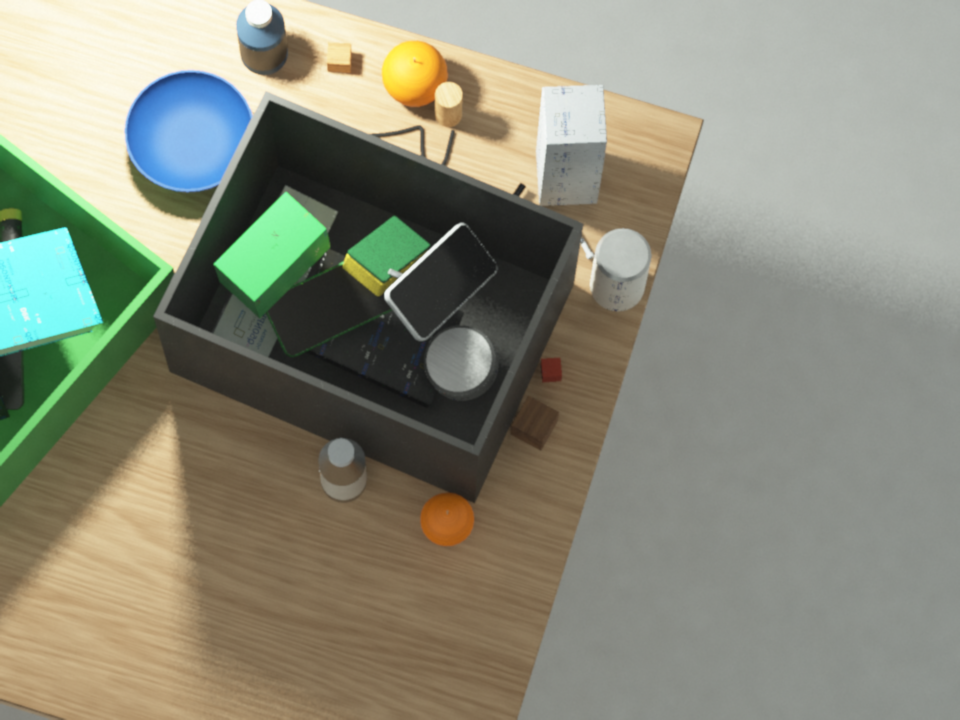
The distance between the lens and the can seen at (620, 269) is 348 cm.
Between the spot at pixel (644, 250) and the can seen at (620, 269), the distance is 4 cm.
The depth at the bowl seen at (186, 129) is 365 cm.
Of the two, the spot at pixel (333, 3) and the cube seen at (534, 423), the one nearest the camera is the cube seen at (534, 423).
The box seen at (571, 144) has a depth from the camera of 344 cm.
Along the camera's viewing axis, the spot at pixel (437, 682) is 346 cm out.
Between the spot at pixel (183, 319) and the box seen at (571, 144), the distance is 50 cm.
